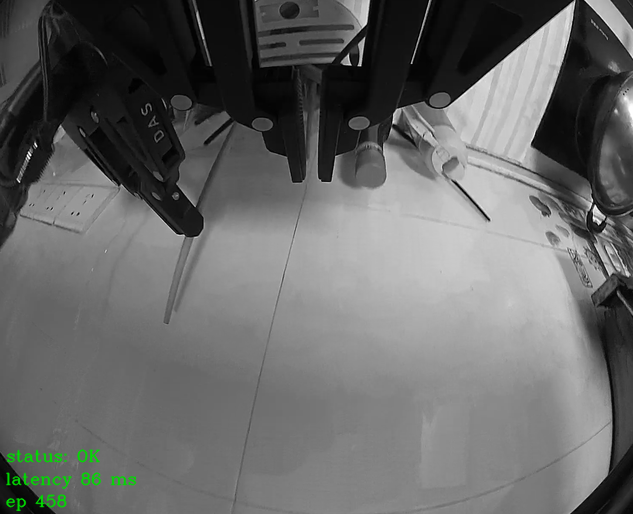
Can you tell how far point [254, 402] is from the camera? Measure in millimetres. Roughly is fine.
150 millimetres
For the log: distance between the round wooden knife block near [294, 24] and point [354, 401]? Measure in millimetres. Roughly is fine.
307 millimetres
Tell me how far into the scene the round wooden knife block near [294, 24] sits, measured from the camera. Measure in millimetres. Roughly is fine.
164 millimetres
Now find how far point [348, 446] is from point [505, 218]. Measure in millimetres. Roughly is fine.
352 millimetres
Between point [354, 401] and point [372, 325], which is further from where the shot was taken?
point [372, 325]
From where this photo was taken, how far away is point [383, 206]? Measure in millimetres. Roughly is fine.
285 millimetres
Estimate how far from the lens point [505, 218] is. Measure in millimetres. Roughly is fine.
304 millimetres
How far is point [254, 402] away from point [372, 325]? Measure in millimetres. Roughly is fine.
104 millimetres
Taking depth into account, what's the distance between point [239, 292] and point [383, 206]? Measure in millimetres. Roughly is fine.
181 millimetres
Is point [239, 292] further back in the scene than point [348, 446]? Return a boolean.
true
